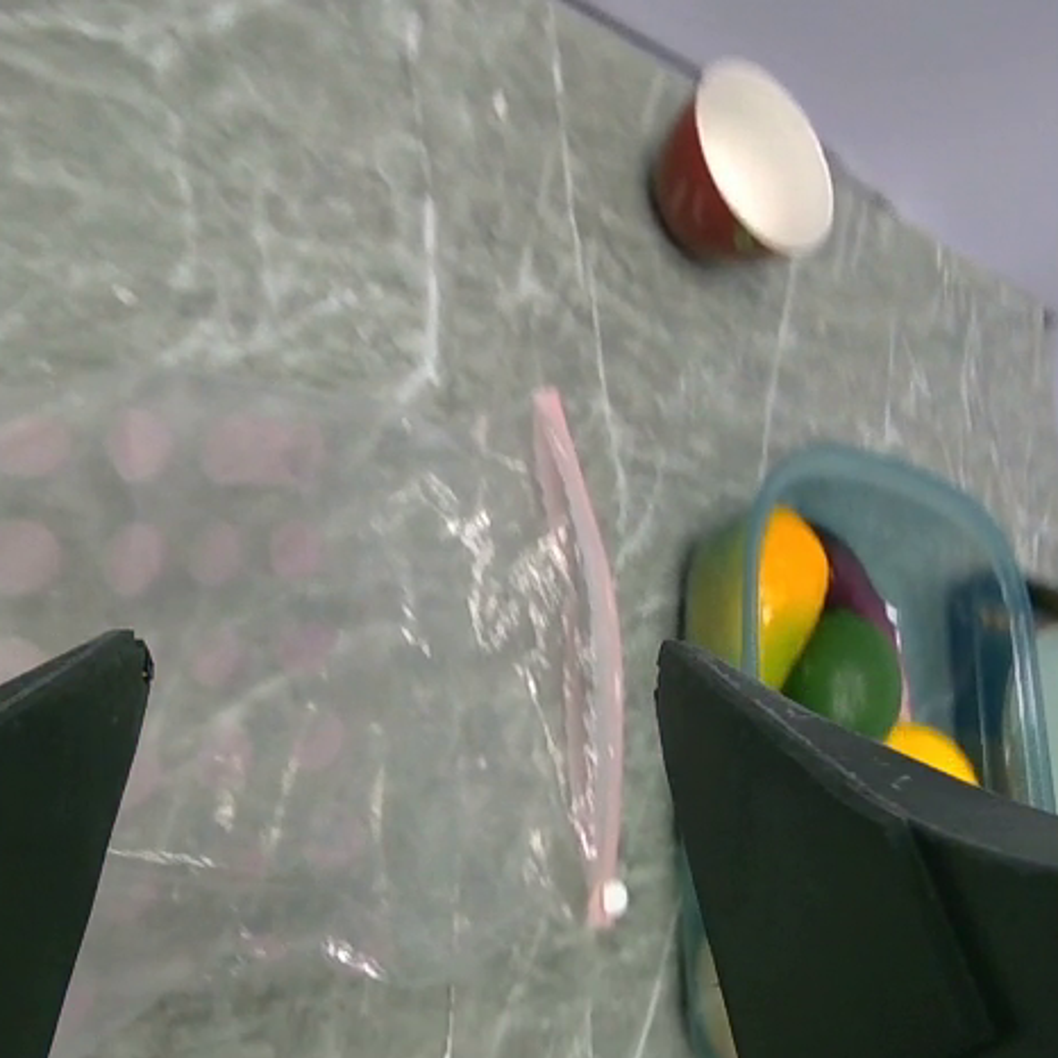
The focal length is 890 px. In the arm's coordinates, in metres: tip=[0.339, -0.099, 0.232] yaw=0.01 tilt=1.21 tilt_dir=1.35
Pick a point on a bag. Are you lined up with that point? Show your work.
Bag: pixel (234, 682)
Where the gripper would land, going straight down: (114, 728)
Error right in the image ≈ 0.045 m
Error up in the image ≈ 0.021 m
Image right, in the arm's axes = (cos(yaw), sin(yaw)) = (cos(0.01), sin(0.01)) = (1.000, 0.010)
Image up, in the arm's axes = (-sin(yaw), cos(yaw)) = (-0.010, 1.000)
Move = error right * image right + error up * image up = 0.045 * (1.000, 0.010) + 0.021 * (-0.010, 1.000) = (0.045, 0.021) m
Target = tip + move = (0.339, -0.099) + (0.045, 0.021) = (0.384, -0.078) m
Length of the move = sqrt(0.045^2 + 0.021^2) = 0.050 m
Lined up (within 0.02 m)? 0.050 >= 0.02, so no
